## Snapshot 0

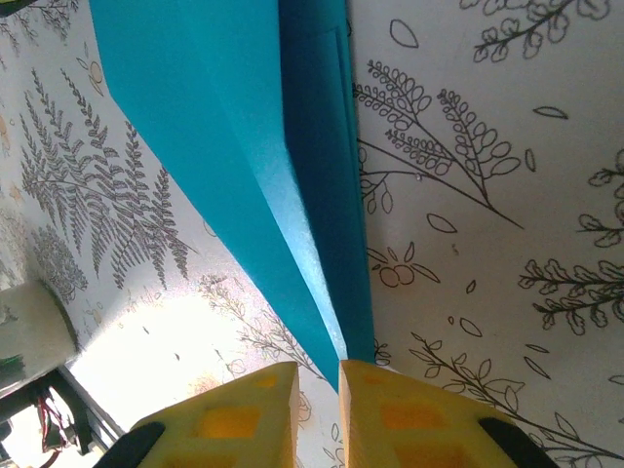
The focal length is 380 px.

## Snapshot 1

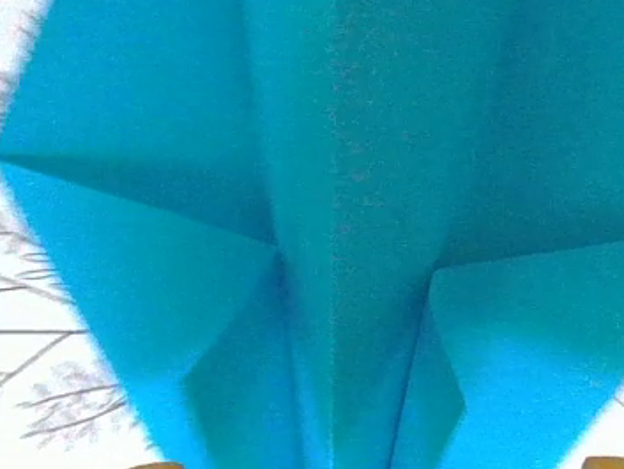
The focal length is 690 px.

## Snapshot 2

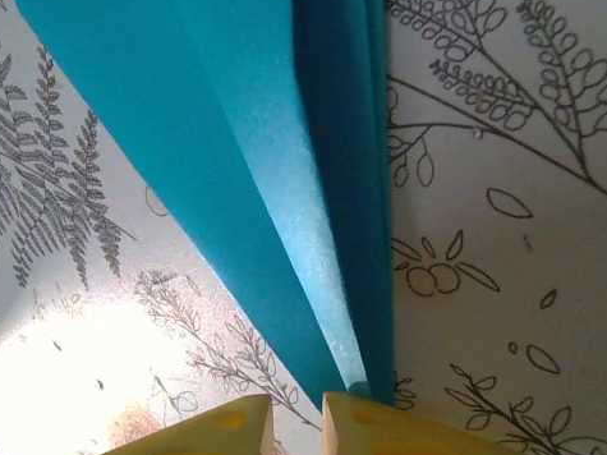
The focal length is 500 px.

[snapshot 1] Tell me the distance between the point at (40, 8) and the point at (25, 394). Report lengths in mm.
81 mm
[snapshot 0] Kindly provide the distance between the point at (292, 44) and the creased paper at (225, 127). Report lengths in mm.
30 mm
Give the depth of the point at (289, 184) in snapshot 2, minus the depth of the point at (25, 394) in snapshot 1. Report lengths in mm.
-70 mm
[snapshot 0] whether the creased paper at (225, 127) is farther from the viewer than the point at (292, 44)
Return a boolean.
true
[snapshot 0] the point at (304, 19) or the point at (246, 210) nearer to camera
the point at (304, 19)
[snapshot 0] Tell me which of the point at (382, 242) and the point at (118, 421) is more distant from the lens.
the point at (118, 421)
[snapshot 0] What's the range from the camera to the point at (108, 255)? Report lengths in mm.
183 mm
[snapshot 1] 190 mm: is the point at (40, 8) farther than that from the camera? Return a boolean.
false
